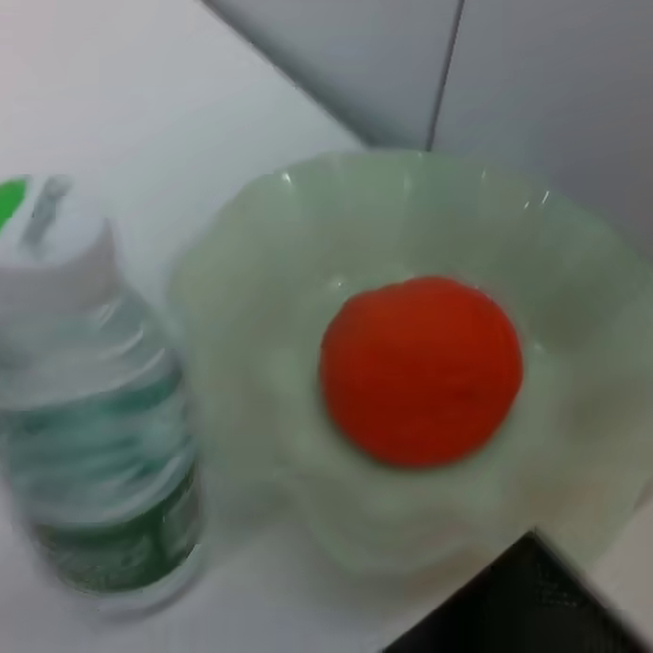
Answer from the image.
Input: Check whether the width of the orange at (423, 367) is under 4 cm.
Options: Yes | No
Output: No
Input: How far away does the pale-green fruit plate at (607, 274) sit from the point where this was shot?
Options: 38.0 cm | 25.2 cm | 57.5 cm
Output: 38.0 cm
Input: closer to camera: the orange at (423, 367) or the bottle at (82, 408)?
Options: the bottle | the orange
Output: the bottle
